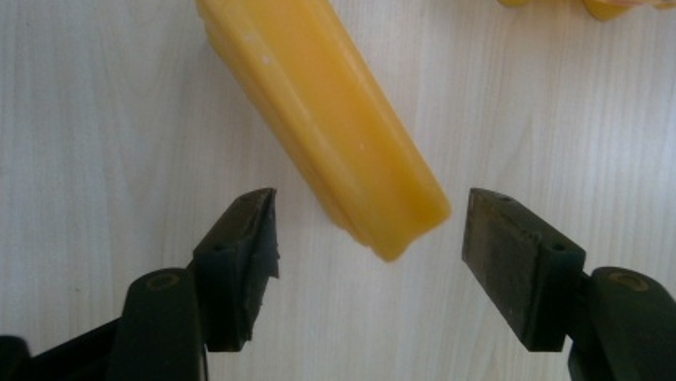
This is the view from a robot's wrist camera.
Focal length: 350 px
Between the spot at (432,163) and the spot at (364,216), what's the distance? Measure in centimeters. About 9.3 cm.
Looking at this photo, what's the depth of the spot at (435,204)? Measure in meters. About 0.113 m.
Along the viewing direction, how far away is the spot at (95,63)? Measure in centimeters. About 14.6 cm.
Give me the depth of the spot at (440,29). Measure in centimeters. About 17.8 cm.
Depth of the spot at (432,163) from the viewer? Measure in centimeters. About 18.8 cm.
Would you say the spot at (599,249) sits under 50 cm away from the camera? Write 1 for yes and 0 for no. 1
